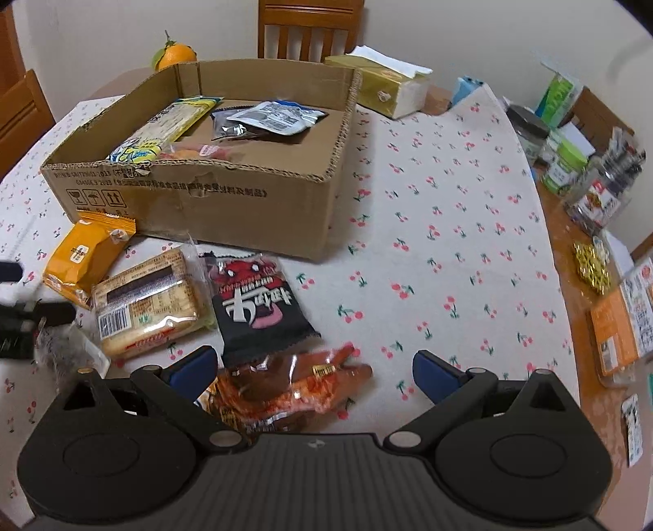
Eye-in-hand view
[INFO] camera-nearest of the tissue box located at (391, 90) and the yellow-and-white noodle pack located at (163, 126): yellow-and-white noodle pack
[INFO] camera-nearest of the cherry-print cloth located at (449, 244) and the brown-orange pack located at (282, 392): brown-orange pack
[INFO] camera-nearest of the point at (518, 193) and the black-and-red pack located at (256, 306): black-and-red pack located at (256, 306)
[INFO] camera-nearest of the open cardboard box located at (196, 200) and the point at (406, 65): open cardboard box located at (196, 200)
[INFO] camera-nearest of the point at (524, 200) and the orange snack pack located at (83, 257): orange snack pack located at (83, 257)
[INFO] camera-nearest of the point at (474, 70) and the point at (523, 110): point at (523, 110)
